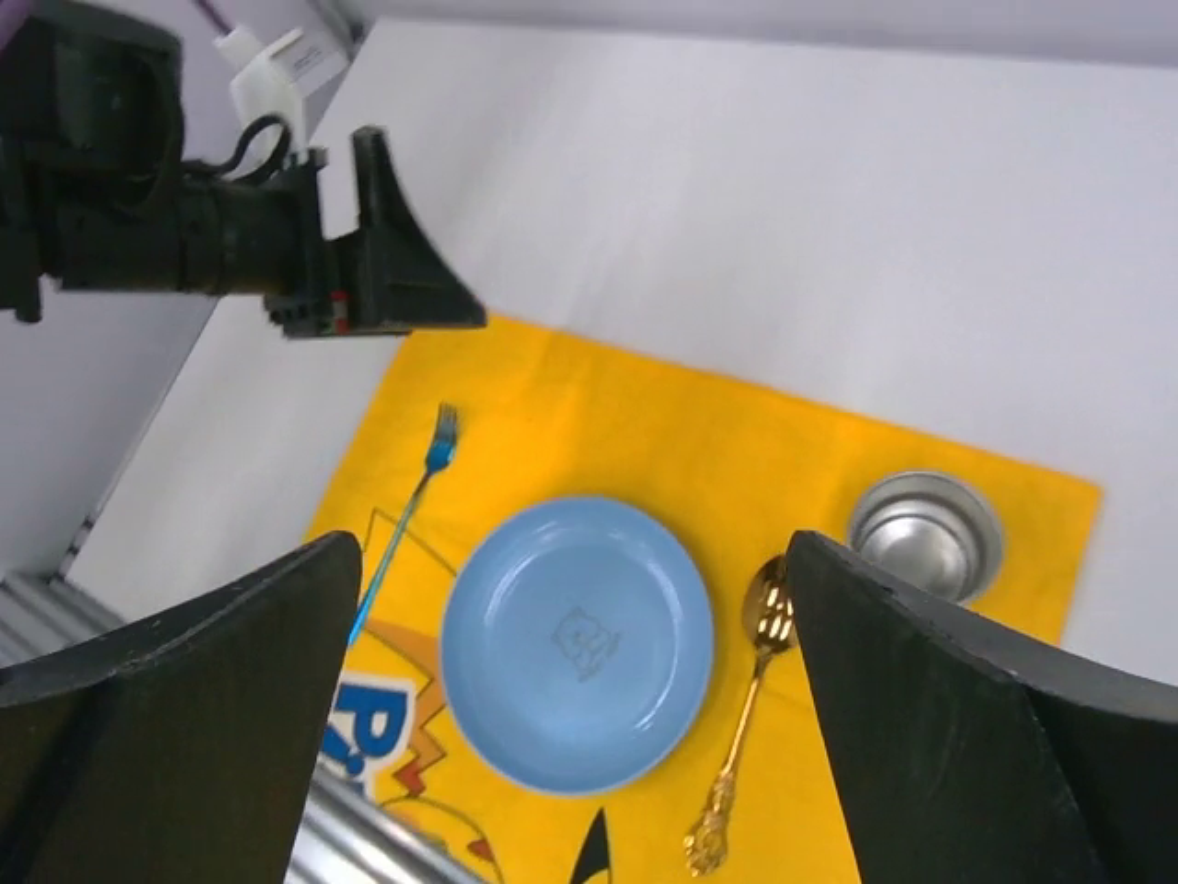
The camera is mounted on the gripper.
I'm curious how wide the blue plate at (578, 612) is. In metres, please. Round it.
0.19 metres.
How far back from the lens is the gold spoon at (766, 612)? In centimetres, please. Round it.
46 centimetres.
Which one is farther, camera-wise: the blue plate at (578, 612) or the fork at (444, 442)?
The fork.
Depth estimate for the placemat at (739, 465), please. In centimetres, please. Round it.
52 centimetres.
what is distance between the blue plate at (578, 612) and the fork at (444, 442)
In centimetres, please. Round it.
19 centimetres.
